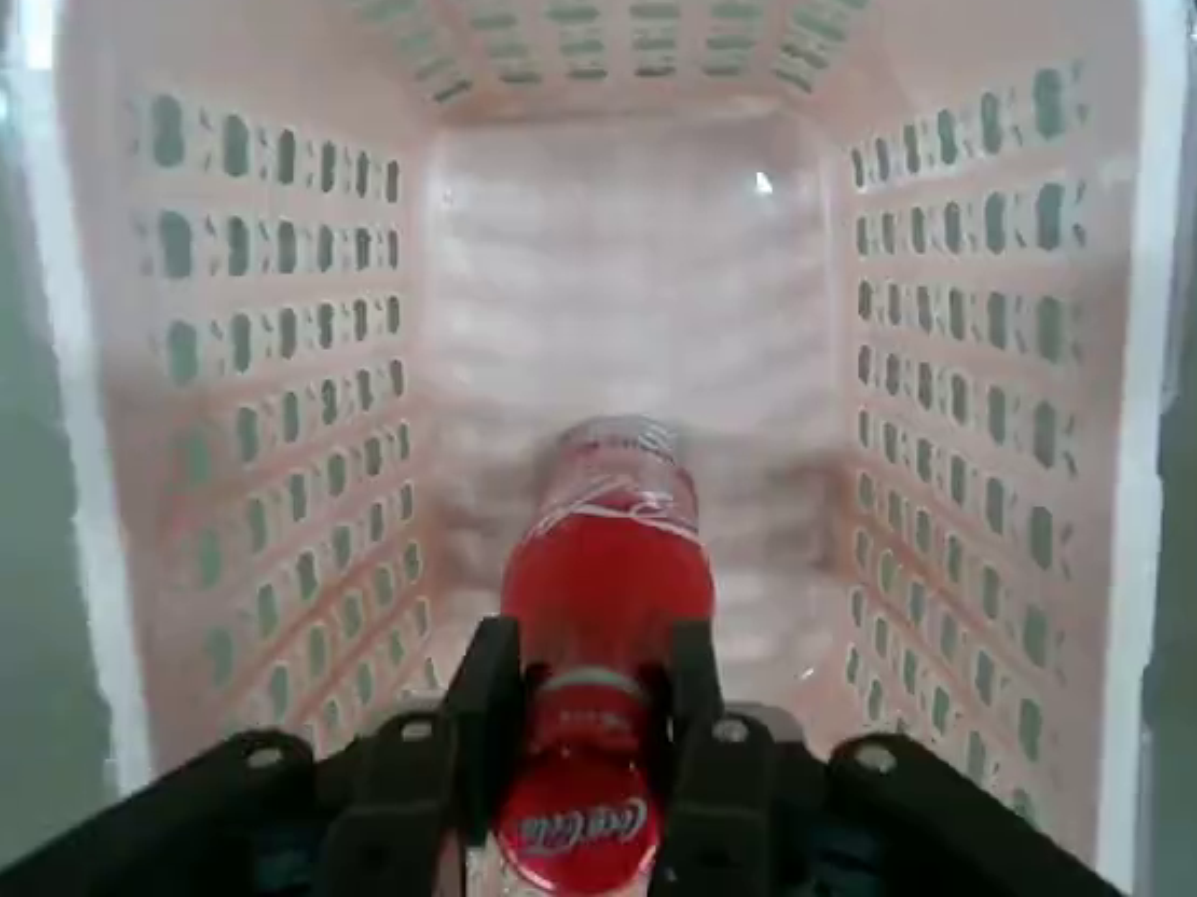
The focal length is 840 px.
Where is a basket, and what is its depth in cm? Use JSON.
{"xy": [419, 164], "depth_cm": 28.6}
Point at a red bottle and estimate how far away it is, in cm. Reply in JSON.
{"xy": [607, 568], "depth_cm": 17.2}
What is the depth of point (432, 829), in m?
0.09
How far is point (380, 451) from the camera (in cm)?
26.8
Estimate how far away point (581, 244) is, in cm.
29.7
